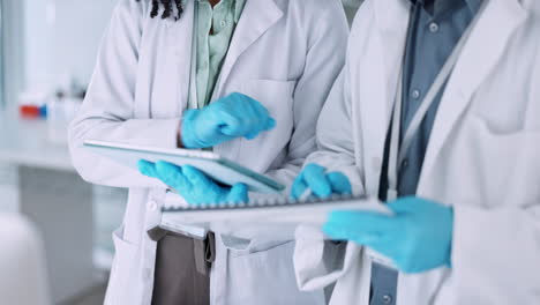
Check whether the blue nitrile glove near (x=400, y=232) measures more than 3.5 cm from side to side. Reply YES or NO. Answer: YES
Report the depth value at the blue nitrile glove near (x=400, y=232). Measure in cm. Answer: Depth: 88.5 cm.
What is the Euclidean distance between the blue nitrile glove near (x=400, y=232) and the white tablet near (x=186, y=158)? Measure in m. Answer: It's about 0.291 m.
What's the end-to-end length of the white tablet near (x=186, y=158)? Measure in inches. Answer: That's around 10.5 in.
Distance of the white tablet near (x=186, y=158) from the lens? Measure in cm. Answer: Approximately 98.9 cm.
